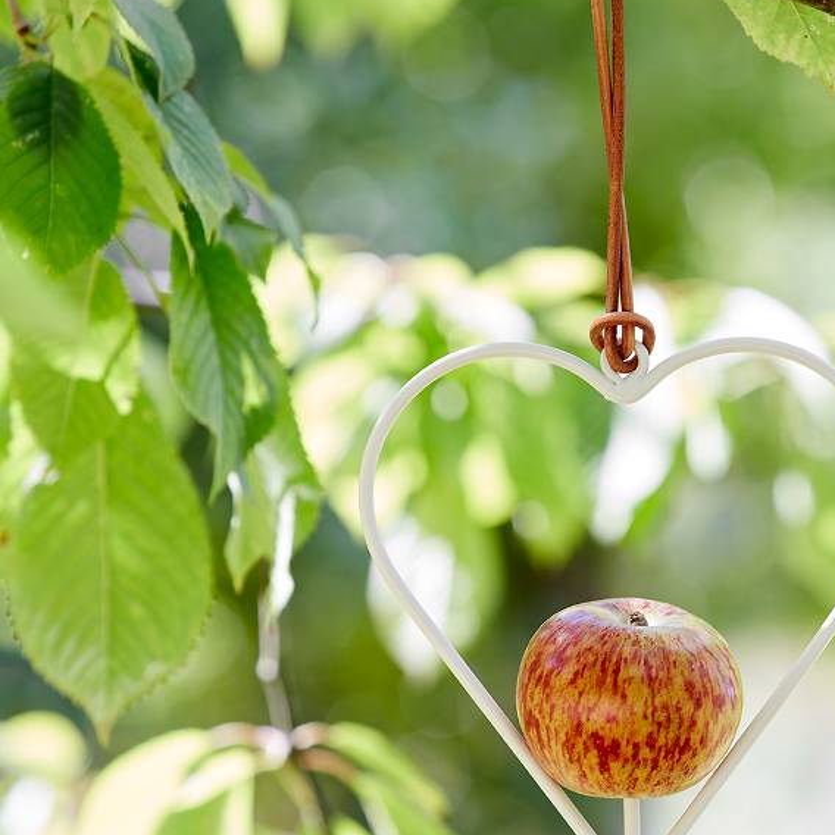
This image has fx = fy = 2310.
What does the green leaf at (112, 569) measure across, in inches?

Roughly 2.6 in.

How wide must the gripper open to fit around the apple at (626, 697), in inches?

I'd say 2.6 in.

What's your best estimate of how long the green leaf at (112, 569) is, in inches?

4.4 in or so.

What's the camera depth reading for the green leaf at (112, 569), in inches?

It's roughly 30.2 in from the lens.

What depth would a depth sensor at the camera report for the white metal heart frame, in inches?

The depth is 27.1 in.

